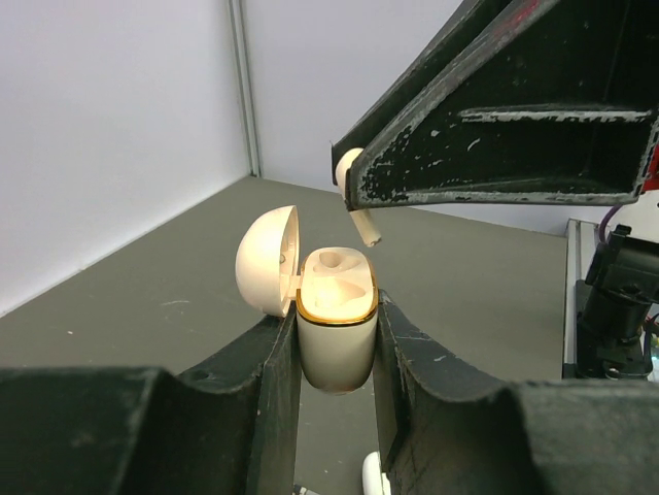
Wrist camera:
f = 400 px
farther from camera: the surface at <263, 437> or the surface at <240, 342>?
surface at <240, 342>
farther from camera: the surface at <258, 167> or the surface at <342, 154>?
surface at <258, 167>
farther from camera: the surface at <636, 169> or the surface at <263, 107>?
surface at <263, 107>
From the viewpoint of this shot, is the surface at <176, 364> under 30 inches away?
yes
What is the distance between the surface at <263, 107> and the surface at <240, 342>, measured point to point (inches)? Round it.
37
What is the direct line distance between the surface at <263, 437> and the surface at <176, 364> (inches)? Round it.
18
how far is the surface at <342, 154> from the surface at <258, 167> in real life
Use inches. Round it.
38
